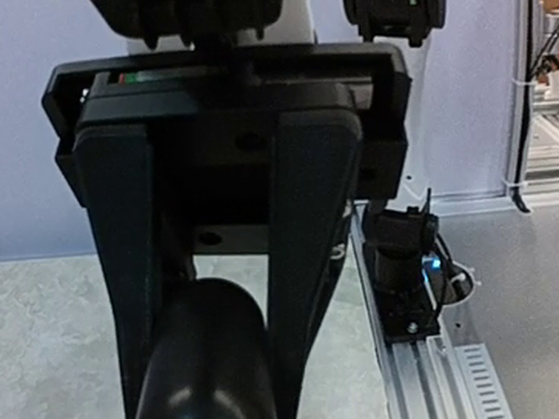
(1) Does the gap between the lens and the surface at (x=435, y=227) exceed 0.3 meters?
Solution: Yes.
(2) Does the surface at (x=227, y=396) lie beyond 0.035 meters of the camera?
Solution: Yes.
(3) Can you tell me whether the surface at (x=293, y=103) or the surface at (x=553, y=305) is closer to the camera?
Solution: The surface at (x=293, y=103).
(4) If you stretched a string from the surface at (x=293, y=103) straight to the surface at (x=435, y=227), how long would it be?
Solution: 0.514 meters.
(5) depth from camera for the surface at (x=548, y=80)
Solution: 1.170 meters.
